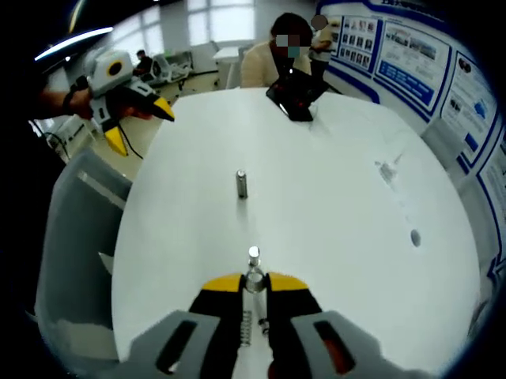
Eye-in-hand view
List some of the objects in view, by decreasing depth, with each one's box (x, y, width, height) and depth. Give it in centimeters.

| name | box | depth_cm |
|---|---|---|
| gray chair | [226, 44, 28, 45] | 163.5 |
| white desk | [213, 47, 26, 42] | 135.4 |
| black electronic device | [266, 69, 63, 53] | 43.0 |
| white desk | [112, 89, 367, 284] | 27.2 |
| metal spring | [240, 310, 12, 37] | 16.5 |

